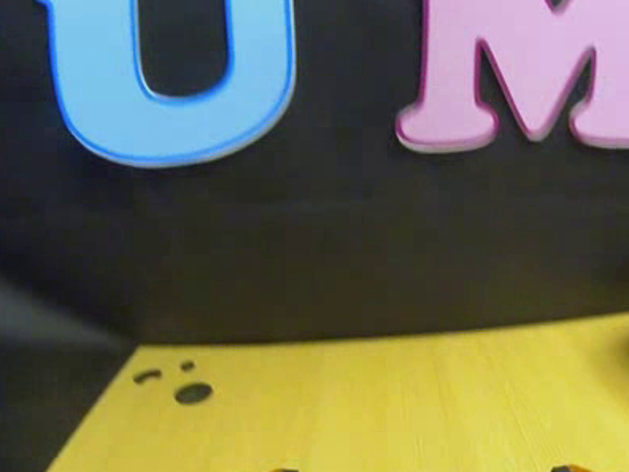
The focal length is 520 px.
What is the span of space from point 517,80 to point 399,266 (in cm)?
29.2

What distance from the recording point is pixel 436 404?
581 mm

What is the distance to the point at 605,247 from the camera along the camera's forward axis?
594mm

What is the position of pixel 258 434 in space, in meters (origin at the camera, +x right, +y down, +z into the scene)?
(-0.076, 0.267, 0.566)

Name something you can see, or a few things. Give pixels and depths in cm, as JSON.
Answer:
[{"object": "tabletop", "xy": [413, 417], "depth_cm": 56.4}, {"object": "wall", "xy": [350, 258], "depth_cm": 62.0}]

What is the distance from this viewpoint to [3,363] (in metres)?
0.63

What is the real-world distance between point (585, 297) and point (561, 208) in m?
0.19

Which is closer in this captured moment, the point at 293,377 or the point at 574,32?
the point at 574,32

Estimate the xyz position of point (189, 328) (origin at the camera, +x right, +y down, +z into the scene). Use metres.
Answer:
(-0.193, 0.155, 0.745)

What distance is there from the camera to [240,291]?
67.0 centimetres

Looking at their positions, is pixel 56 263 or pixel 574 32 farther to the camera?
pixel 56 263

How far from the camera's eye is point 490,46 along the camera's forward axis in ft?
1.52

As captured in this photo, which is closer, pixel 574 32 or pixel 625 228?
pixel 574 32

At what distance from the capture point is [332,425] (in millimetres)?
570

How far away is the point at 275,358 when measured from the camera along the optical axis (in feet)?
2.45

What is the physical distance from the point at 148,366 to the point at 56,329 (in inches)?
6.39

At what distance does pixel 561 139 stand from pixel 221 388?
1.889 feet

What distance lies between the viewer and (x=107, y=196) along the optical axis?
22.89 inches
